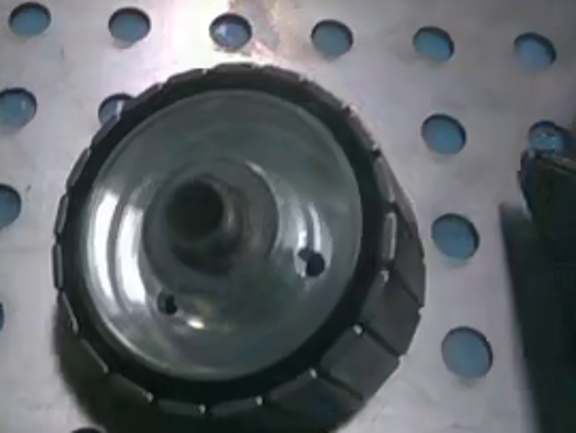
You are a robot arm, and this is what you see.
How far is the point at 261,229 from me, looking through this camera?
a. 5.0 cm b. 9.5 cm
b
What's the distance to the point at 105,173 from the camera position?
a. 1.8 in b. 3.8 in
b
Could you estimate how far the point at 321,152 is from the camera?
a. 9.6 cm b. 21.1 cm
a
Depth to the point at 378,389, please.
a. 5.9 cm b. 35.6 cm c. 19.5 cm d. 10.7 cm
d
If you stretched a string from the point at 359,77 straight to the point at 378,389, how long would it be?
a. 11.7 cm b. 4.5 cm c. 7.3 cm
b
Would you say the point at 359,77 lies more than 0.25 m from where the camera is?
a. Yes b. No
b
